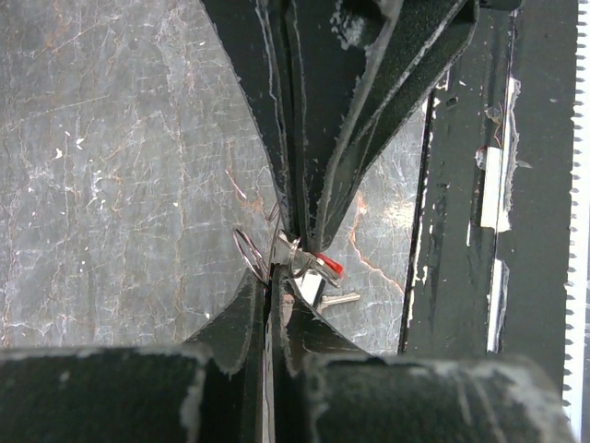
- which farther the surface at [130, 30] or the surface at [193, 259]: the surface at [130, 30]
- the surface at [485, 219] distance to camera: 33 cm
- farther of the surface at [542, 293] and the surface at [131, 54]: the surface at [131, 54]
